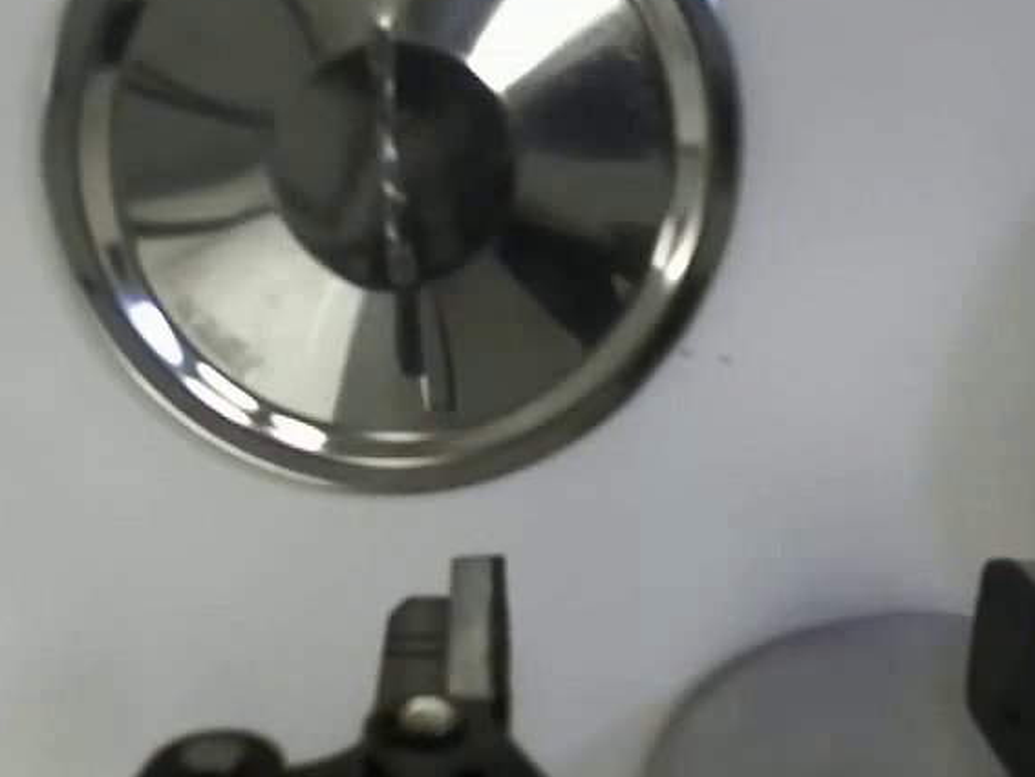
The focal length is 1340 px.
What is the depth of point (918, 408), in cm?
21.1
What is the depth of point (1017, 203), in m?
0.20
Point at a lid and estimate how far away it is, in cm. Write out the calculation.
Pixel: (392, 106)
Edges: (46, 158), (734, 158)
Size in pixels = 734 - 46 = 688 px
Physical size ≈ 10.0 cm
Distance from the camera = focal length × physical size / size in pixels = 1340 × 10.0 / 688 = 19.5 cm
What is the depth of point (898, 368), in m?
0.21
